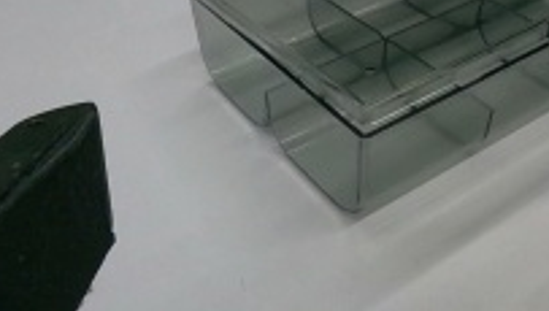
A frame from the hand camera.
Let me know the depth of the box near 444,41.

271 millimeters

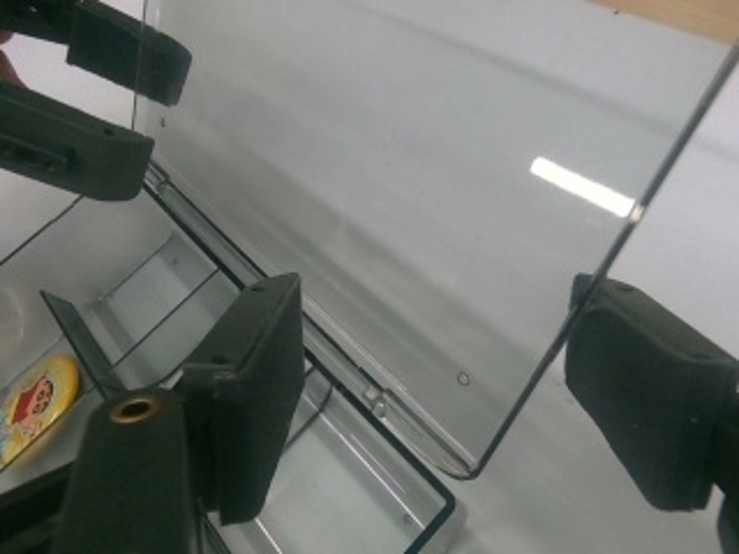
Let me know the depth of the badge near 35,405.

198 millimeters

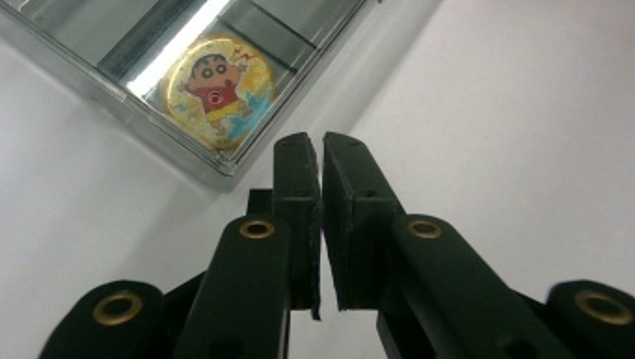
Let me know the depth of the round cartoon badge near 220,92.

153 millimeters

